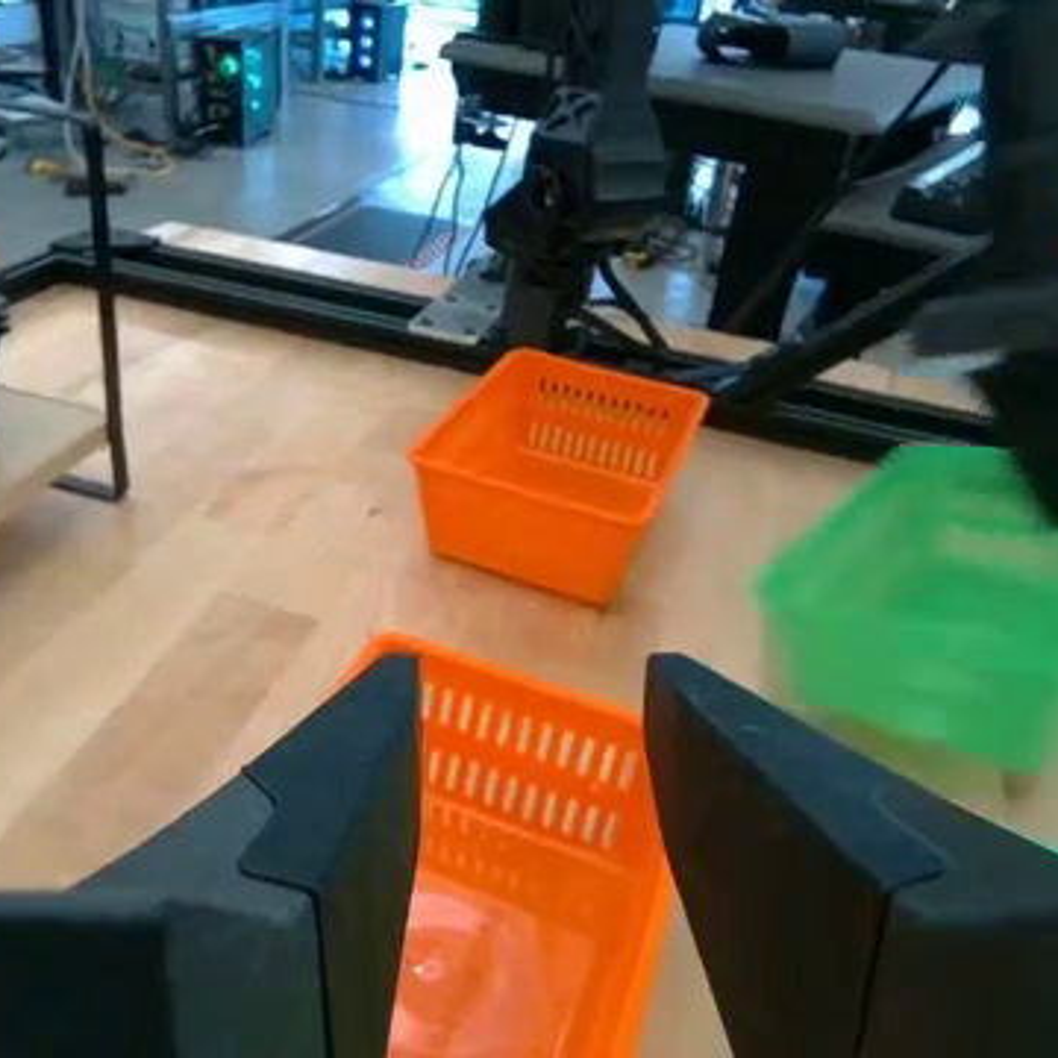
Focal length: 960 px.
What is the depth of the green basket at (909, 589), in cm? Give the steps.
Real size ≈ 13.0 cm
Edge pixels: (909, 735), (999, 452)
Apparent size = sqrt((999 - 909)^2 + (735 - 452)^2) = 297 px
Depth = focal length * real size / apparent size = 960 * 13.0 / 297 = 42.0 cm
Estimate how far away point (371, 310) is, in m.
0.723
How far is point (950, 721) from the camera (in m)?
0.376
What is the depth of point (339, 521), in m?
0.497
